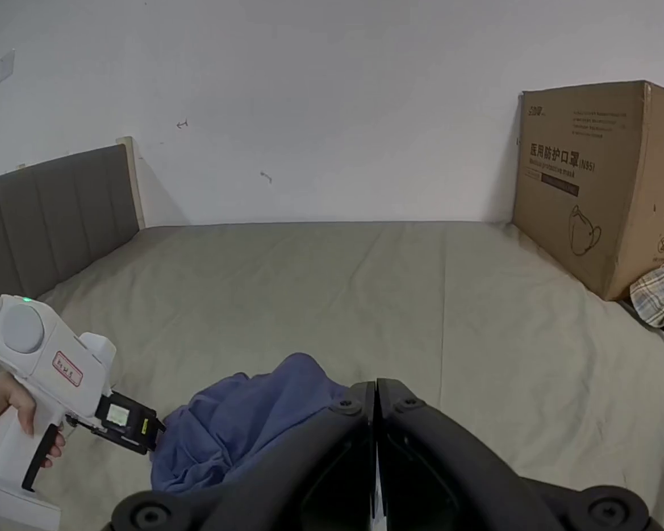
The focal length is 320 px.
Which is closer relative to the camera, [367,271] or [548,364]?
[548,364]

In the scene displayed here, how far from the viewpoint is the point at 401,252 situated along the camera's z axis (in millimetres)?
882

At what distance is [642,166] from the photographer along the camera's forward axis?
427 millimetres

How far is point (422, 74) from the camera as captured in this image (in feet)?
3.077

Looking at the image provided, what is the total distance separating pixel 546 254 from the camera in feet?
2.642

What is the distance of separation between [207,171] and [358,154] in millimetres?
595

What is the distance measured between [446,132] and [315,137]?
1.520 feet

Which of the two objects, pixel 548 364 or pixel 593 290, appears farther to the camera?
pixel 593 290

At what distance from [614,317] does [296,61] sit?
1199 millimetres

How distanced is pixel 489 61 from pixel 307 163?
754mm

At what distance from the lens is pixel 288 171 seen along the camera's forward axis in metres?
1.153

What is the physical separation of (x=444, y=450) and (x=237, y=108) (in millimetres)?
1244

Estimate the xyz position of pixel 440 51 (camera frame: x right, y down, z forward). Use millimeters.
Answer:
(347, -726, 891)

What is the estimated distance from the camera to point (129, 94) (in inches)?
42.95

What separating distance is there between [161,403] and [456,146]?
1.113m

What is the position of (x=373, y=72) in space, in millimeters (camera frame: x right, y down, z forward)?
(123, -655, 962)

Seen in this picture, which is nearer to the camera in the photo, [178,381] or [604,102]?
[178,381]

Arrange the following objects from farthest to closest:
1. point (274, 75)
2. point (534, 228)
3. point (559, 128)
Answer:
point (274, 75) > point (534, 228) > point (559, 128)

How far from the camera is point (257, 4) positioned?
2.951 ft

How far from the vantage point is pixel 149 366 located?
49.3 cm

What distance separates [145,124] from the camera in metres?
1.139

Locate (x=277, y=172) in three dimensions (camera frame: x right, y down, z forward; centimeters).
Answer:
(-20.8, -33.8, 116.0)

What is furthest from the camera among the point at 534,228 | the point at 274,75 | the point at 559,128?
the point at 274,75
